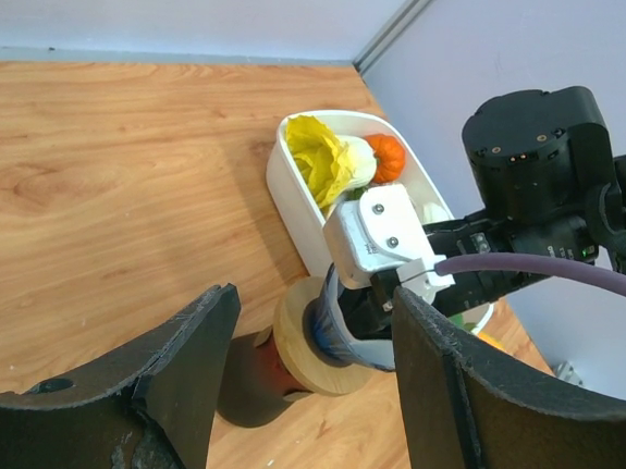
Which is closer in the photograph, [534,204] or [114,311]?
[534,204]

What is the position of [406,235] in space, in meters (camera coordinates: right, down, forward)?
(0.048, 0.001, 0.243)

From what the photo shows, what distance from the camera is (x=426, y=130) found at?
966 mm

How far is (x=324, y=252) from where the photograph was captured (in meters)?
0.553

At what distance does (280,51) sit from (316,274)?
439mm

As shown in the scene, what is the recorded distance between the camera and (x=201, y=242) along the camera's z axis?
20.88 inches

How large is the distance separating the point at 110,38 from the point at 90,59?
0.121 feet

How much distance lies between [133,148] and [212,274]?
0.563 ft

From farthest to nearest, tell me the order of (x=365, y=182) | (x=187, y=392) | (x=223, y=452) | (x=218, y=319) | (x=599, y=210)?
(x=365, y=182)
(x=223, y=452)
(x=599, y=210)
(x=218, y=319)
(x=187, y=392)

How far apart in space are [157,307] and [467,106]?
0.705 meters

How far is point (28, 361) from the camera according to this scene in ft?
1.227

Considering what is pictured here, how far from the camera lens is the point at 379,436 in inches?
21.50

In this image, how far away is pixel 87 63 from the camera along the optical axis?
554mm

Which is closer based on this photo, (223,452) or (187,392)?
(187,392)

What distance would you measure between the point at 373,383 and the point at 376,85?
0.666 m

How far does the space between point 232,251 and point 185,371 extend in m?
0.460

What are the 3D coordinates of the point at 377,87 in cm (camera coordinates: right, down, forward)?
(13.8, -31.5, 101.2)

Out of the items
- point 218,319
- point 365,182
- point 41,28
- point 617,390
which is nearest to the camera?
point 218,319

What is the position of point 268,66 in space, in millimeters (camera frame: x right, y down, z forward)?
(-74, -276, 777)

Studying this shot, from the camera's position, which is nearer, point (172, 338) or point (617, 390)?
point (172, 338)

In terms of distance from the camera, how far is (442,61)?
0.910 meters

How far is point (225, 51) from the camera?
2.403 ft

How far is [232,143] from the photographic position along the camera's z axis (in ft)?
2.090
